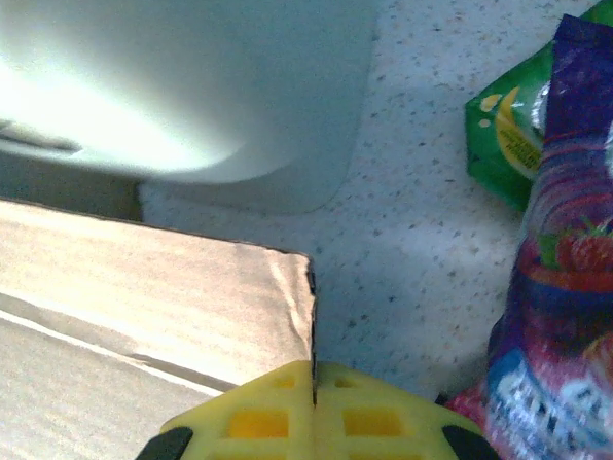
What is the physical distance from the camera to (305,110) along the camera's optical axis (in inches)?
5.32

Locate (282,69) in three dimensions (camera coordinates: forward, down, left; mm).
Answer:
(114, -45, 7)

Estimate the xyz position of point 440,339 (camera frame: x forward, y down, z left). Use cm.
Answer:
(16.5, 4.5, -5.5)

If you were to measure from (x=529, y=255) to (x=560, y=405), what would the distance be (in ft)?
0.151

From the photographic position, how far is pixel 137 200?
0.753 feet

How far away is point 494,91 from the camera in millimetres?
151

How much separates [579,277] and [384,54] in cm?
13.0

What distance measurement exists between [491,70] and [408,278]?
9.6 centimetres

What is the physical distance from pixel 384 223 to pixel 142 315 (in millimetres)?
105

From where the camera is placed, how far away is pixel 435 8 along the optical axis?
0.184m

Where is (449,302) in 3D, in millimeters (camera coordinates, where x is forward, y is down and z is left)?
(166, 30, -59)

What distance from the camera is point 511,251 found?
160mm

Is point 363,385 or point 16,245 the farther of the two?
point 16,245

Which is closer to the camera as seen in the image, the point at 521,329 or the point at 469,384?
the point at 521,329

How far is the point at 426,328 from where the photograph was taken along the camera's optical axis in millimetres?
168

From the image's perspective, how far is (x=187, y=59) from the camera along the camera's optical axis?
8.1cm

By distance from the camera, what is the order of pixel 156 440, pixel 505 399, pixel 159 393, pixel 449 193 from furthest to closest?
1. pixel 449 193
2. pixel 159 393
3. pixel 505 399
4. pixel 156 440

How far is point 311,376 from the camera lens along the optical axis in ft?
0.267

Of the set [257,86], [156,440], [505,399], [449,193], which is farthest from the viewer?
[449,193]

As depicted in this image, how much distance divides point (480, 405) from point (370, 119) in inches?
4.98

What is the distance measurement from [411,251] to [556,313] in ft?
0.215

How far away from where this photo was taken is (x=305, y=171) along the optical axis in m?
0.159
